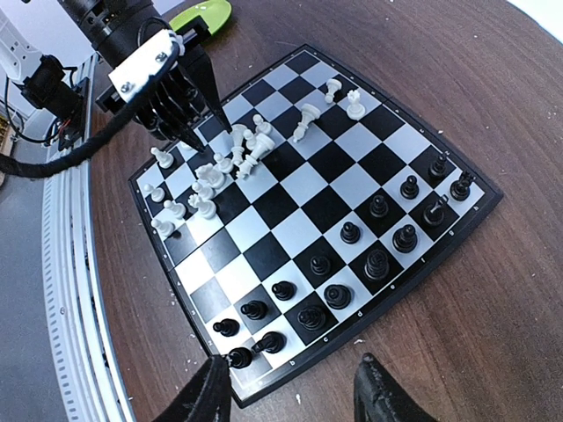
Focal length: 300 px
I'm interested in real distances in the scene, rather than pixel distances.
Prompt: What is the Euclidean distance between point (299, 380) and point (330, 383)?
Response: About 2.5 cm

Prompt: Are the camera and point (299, 380) less than 10 cm apart? Return a boolean.
Response: False

Prompt: what's the real distance point (158, 301) to point (527, 287)
Response: About 34.4 cm

Prompt: Camera-to-point (87, 282) range?
Response: About 31.3 cm

Prompt: How far into the scene is point (80, 182), counting from the camera?
Response: About 38.7 cm

Prompt: Give me the range from the camera to point (330, 383).
Response: About 20.8 cm

Prompt: Please tell me the depth of point (158, 301) as seen from the camera.
Response: About 27.6 cm

Prompt: What is the depth value of point (318, 377)?
Response: About 21.2 cm

